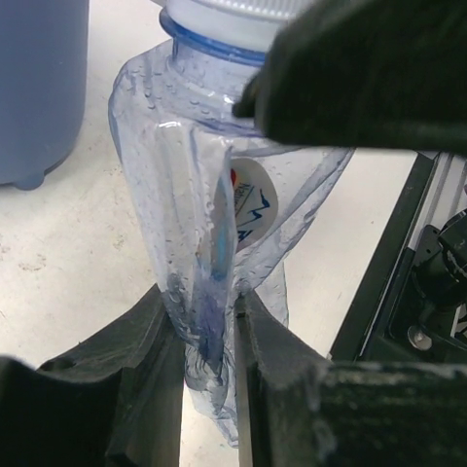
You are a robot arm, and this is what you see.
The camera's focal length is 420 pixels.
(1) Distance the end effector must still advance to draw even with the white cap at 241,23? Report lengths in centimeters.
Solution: Around 1.8 centimeters forward.
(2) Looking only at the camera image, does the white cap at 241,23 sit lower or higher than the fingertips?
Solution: The white cap at 241,23 is higher in the camera image.
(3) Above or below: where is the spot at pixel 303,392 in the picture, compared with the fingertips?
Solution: The spot at pixel 303,392 appears below the fingertips in the picture.
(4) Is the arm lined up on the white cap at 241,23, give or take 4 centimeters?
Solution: no
